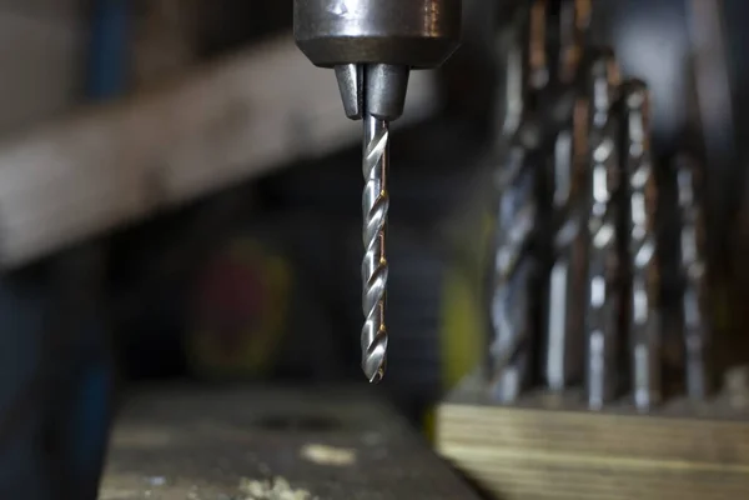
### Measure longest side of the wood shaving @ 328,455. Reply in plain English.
I'd guess 16 mm.

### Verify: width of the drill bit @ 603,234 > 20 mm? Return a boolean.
false

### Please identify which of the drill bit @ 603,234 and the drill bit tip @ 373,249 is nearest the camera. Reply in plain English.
The closer one is the drill bit tip.

